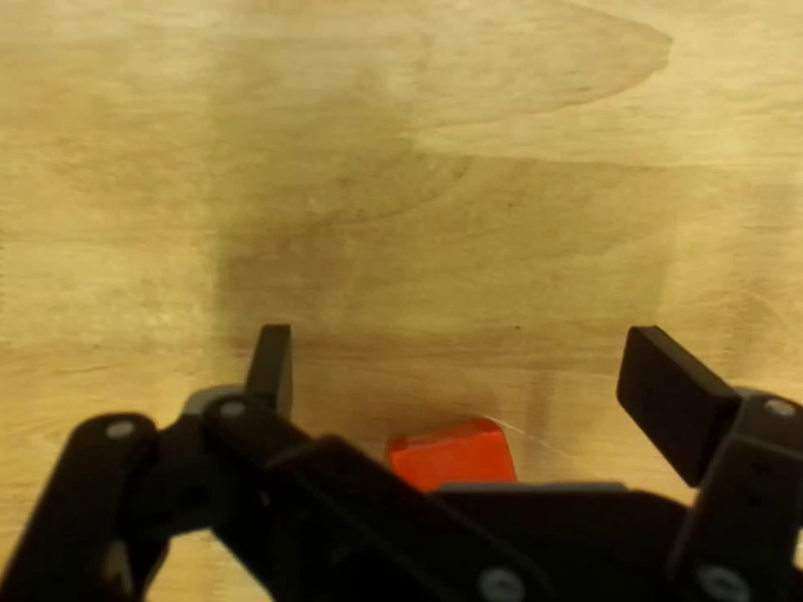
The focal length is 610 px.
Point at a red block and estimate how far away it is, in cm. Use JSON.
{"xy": [452, 454], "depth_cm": 21.2}
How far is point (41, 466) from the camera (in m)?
0.229
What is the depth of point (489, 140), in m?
0.209
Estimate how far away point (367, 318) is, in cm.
22.1
